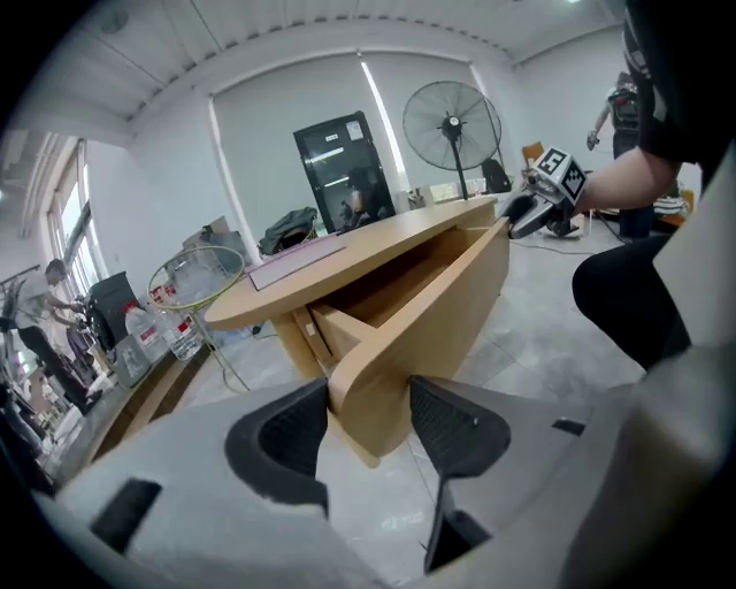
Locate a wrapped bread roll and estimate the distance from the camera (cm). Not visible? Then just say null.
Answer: null
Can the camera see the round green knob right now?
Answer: no
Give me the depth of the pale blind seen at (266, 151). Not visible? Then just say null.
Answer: around 130.6 centimeters
